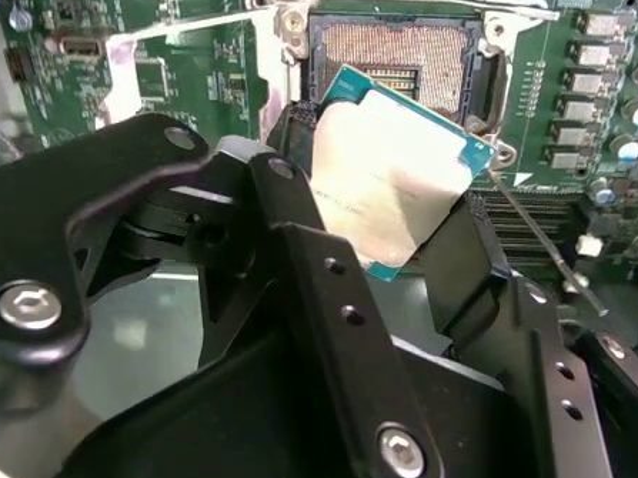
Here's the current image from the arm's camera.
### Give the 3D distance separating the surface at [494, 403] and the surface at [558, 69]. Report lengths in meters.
0.148

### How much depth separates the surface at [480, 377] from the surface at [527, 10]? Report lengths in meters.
0.085

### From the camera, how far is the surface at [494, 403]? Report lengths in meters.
0.092

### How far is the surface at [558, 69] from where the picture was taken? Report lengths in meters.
0.197

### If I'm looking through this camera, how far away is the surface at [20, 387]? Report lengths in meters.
0.062

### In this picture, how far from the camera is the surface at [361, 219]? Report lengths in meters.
0.156

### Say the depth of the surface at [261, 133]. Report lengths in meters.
0.205

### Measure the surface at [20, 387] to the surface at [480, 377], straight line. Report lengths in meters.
0.071

